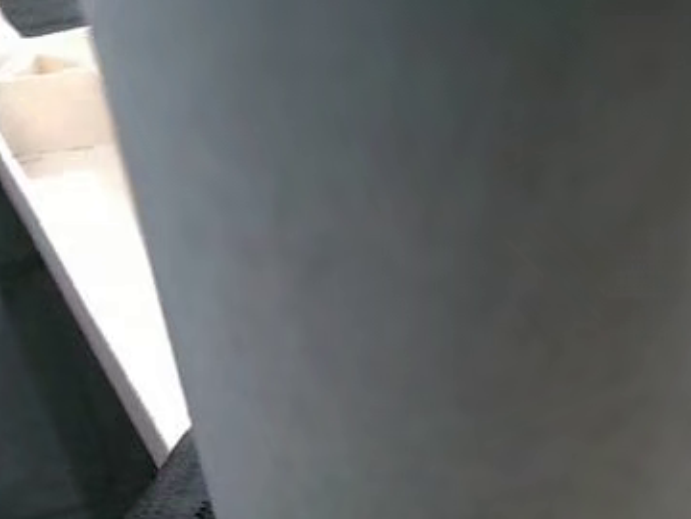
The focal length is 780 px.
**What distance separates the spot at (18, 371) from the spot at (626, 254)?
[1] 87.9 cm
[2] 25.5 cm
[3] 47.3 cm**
[2] 25.5 cm

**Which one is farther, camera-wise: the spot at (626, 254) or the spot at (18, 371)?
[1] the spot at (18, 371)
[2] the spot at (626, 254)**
[1] the spot at (18, 371)

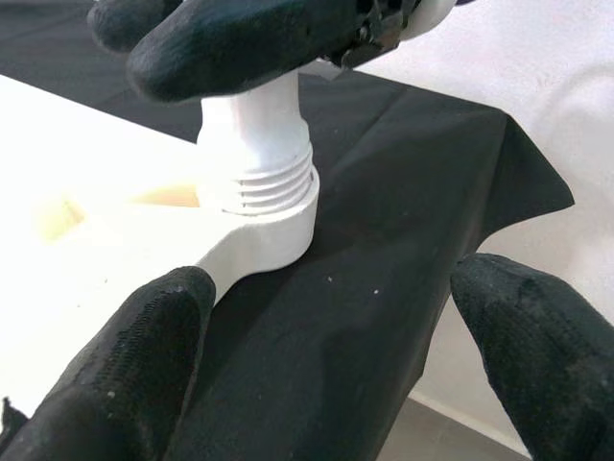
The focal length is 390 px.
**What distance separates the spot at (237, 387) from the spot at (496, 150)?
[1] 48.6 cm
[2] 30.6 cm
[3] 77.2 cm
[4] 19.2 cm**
[2] 30.6 cm

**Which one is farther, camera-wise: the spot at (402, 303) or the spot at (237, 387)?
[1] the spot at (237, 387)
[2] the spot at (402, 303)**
[2] the spot at (402, 303)

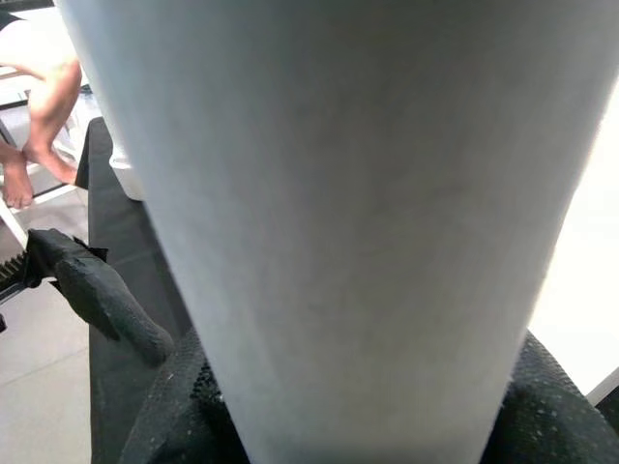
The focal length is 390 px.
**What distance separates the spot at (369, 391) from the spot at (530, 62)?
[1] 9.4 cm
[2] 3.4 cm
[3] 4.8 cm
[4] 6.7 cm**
[3] 4.8 cm

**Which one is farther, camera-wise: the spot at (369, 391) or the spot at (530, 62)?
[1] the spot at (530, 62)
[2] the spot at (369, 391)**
[2] the spot at (369, 391)

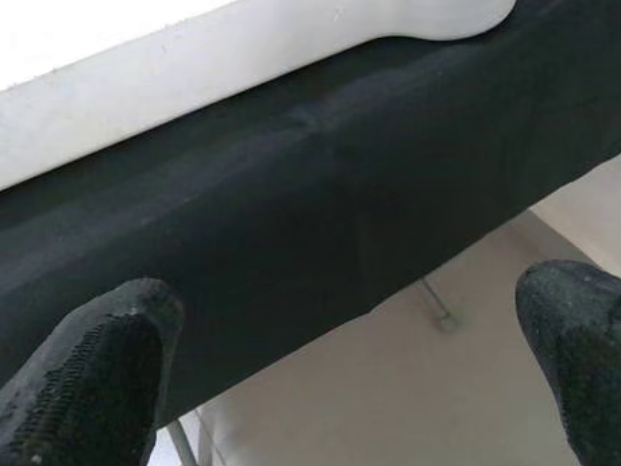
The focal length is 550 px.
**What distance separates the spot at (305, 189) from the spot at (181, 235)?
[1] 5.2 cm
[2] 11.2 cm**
[1] 5.2 cm

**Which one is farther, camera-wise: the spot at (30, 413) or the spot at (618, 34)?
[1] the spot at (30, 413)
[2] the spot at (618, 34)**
[2] the spot at (618, 34)

